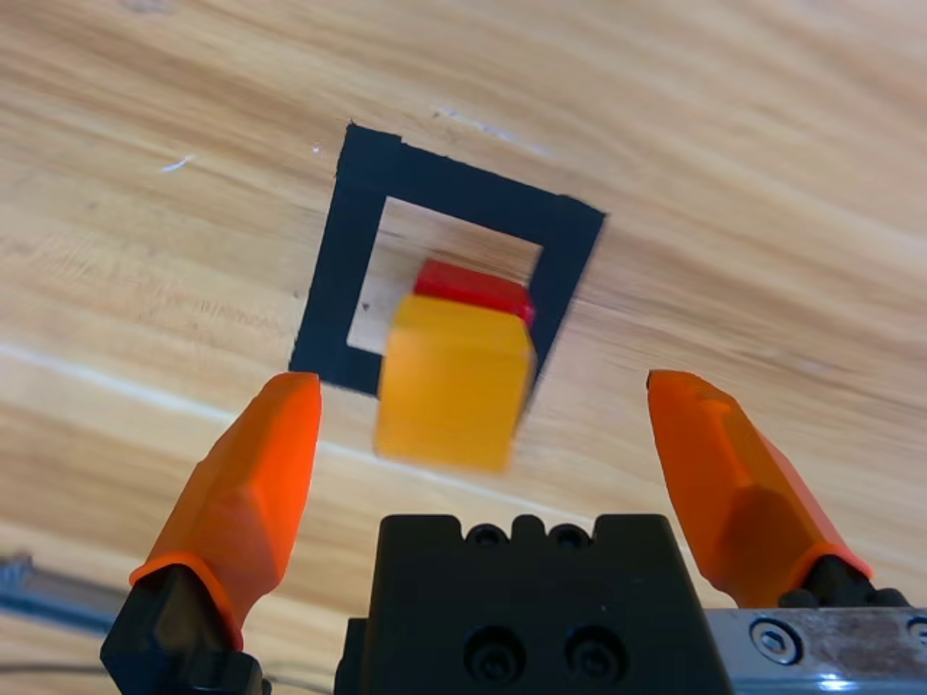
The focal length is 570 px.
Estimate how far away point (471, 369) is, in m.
0.153
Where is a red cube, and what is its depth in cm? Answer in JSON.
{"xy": [474, 284], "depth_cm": 20.5}
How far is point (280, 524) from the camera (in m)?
0.111
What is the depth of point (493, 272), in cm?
22.6
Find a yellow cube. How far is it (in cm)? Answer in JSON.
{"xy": [452, 380], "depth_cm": 15.4}
